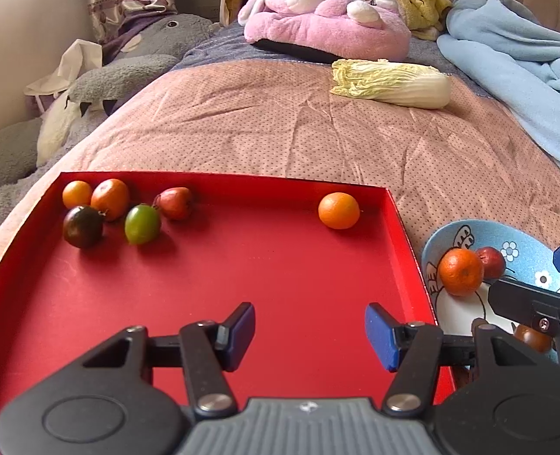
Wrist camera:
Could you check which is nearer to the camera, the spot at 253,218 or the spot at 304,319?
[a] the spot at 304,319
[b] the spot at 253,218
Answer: [a]
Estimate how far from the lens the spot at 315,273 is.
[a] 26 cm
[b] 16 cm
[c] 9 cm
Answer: [a]
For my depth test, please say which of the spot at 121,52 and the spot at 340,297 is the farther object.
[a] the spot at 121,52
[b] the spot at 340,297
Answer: [a]
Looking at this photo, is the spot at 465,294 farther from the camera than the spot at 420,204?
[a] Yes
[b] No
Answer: [b]
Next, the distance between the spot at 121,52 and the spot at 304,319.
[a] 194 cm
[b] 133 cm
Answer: [b]
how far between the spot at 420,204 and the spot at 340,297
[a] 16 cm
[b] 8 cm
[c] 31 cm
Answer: [a]
